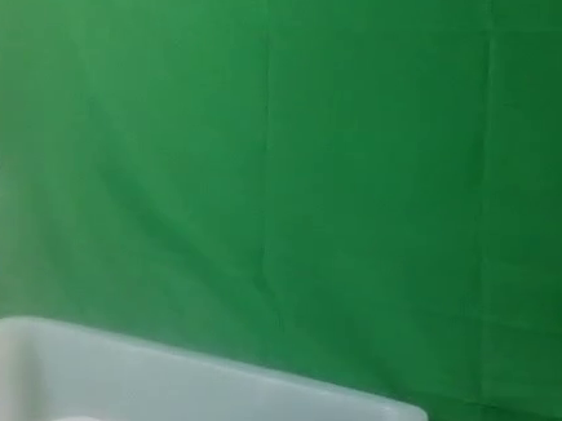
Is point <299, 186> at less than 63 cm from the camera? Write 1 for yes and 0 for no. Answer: 0
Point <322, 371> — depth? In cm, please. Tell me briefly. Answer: The depth at point <322, 371> is 87.1 cm.
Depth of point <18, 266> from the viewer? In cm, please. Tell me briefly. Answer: The distance from the camera to point <18, 266> is 104.5 cm.
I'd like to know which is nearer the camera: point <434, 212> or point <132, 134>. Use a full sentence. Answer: Between point <434, 212> and point <132, 134>, the lens is nearest to point <434, 212>.
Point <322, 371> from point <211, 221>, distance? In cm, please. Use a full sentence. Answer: Taking depth into account, point <322, 371> and point <211, 221> are 14.6 cm apart.
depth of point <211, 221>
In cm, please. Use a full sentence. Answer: The distance between the camera and point <211, 221> comes out to 91.7 cm.
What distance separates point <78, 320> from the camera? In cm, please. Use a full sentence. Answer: From where the picture was taken, point <78, 320> is about 101.0 cm away.
